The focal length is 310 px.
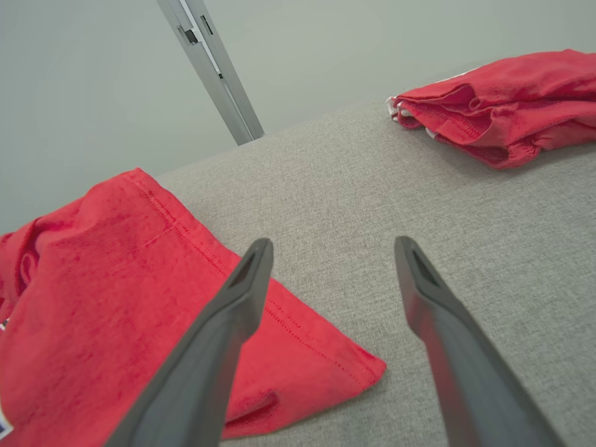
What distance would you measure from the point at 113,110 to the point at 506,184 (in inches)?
30.03

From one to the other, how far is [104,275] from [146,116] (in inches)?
23.69

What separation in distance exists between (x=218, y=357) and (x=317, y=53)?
0.698 m

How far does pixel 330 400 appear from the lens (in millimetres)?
135

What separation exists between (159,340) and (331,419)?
112 mm

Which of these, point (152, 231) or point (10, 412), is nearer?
point (10, 412)

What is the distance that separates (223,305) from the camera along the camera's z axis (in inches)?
3.19

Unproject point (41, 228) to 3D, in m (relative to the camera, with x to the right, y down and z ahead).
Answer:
(-0.195, 0.004, 0.242)

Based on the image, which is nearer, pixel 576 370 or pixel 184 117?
pixel 576 370

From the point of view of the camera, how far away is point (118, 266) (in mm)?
210

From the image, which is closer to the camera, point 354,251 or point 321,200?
point 354,251

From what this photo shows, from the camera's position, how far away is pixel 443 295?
0.254 ft

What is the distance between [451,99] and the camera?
0.663 ft

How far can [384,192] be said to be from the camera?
0.738ft

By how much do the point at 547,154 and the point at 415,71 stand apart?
0.572 meters

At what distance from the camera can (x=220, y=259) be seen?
22.3 cm

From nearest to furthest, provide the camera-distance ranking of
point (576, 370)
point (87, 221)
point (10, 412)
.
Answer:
1. point (576, 370)
2. point (10, 412)
3. point (87, 221)

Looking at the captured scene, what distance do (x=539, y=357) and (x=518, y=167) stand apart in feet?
0.436

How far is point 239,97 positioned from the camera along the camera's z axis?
69.4 cm

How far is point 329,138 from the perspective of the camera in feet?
1.069

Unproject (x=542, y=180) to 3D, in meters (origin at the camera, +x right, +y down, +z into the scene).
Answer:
(0.158, -0.028, 0.183)

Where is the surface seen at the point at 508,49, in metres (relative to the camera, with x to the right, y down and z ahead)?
(0.483, -0.400, 0.650)

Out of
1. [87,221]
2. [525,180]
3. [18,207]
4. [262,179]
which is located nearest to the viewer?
[525,180]
